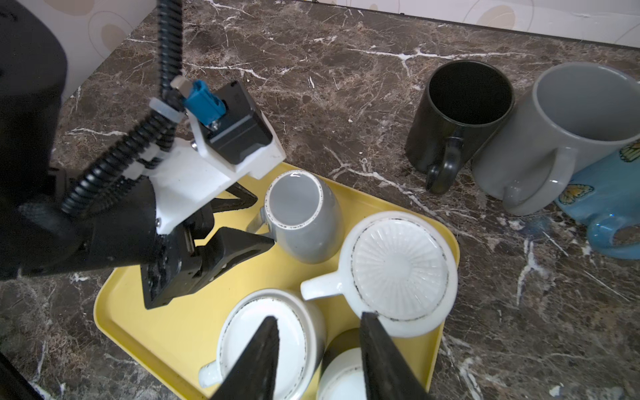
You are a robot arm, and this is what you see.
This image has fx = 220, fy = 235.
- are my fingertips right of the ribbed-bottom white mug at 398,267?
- No.
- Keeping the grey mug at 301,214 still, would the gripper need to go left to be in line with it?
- Yes.
